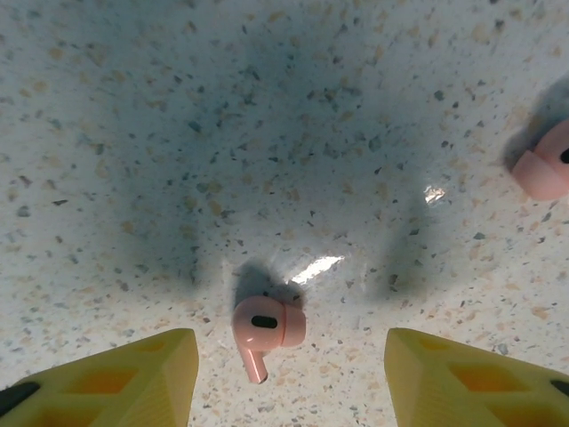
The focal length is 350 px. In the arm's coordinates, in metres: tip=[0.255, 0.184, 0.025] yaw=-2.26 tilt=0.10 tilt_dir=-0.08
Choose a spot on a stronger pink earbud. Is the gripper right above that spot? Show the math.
Stronger pink earbud: at (268, 324)
Going straight down, the gripper lands at: (291, 335)
Gap right in the picture ~ -0.006 m
Gap up in the picture ~ 0.006 m
Picture right, in the arm's axes = (cos(yaw), sin(yaw)) = (cos(-2.26), sin(-2.26)) = (-0.636, -0.772)
Picture up, in the arm's axes = (-sin(yaw), cos(yaw)) = (0.772, -0.636)
Move = gap right * picture right + gap up * picture up = -0.006 * (-0.636, -0.772) + 0.006 * (0.772, -0.636) = (0.008, 0.001) m
New position = tip + move = (0.255, 0.184) + (0.008, 0.001) = (0.263, 0.185) m
Distance to move = sqrt(0.008**2 + 0.001**2) = 0.008 m
Lined up (within 0.02 m)? 0.008 < 0.02, so yes
